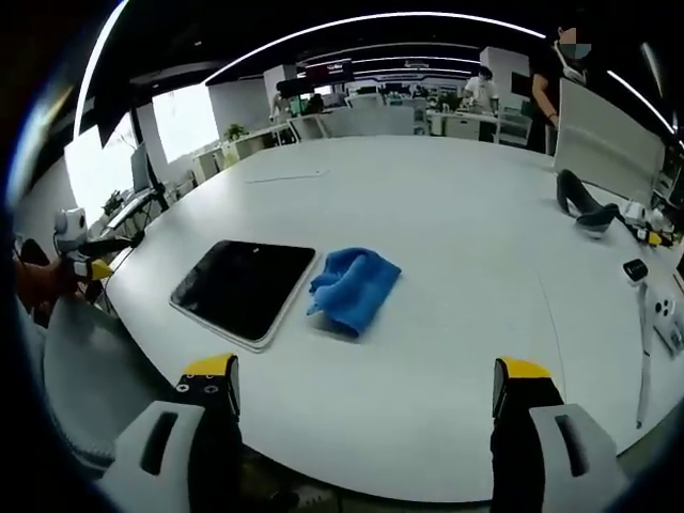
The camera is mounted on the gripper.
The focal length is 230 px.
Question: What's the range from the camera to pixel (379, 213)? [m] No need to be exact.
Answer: About 0.39 meters

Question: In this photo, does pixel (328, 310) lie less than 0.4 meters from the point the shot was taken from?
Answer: Yes

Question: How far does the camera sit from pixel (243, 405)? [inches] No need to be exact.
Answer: About 6 inches

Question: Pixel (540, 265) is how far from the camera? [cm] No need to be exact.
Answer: About 24 centimeters

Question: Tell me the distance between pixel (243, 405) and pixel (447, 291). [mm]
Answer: About 247 millimeters

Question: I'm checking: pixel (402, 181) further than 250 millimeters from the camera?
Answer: Yes

